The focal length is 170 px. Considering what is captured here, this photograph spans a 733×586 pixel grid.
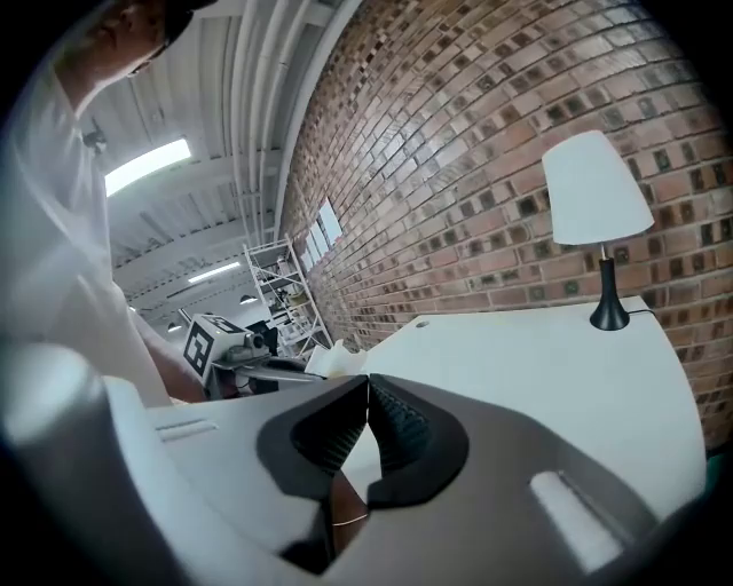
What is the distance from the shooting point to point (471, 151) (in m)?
0.383

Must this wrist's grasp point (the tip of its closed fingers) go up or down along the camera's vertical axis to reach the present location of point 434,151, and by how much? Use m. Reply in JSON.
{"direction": "up", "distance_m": 0.526}

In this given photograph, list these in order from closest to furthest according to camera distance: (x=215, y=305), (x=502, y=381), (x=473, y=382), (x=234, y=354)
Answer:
1. (x=234, y=354)
2. (x=502, y=381)
3. (x=473, y=382)
4. (x=215, y=305)

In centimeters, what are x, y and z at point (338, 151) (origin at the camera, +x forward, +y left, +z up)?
(85.4, 16.7, 82.7)

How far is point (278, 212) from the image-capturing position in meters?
2.515

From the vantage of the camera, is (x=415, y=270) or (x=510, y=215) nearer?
(x=510, y=215)

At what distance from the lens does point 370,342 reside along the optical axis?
139.6 cm

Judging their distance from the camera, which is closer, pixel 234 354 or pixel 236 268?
pixel 234 354

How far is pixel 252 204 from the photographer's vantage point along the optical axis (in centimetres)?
217.8

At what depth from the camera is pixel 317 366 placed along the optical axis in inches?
7.19

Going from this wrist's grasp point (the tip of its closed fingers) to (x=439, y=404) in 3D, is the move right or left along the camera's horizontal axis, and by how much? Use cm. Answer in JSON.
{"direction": "right", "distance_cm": 4.0}

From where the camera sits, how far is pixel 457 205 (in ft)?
1.622

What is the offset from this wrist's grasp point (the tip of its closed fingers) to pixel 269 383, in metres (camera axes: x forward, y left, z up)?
(0.053, 0.098, -0.048)

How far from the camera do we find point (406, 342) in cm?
59.6

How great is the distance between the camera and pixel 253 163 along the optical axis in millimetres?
1412

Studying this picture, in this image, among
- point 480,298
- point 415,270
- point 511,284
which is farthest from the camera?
point 415,270

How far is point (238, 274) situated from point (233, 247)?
673 mm

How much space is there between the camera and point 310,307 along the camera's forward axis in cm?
244.5

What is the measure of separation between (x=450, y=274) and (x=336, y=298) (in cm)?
122.6

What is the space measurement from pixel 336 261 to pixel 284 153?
4.842 ft

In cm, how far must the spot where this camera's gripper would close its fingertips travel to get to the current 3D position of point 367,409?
2.6

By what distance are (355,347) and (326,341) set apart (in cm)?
85.3

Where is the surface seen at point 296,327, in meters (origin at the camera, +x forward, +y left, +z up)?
(2.359, 1.017, -0.533)

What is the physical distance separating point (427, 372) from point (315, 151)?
148.6 cm

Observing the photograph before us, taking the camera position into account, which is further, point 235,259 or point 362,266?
point 235,259

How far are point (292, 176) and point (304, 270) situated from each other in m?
1.193

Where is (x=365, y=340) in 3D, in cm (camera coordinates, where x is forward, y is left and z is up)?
(146.2, 0.7, -42.9)
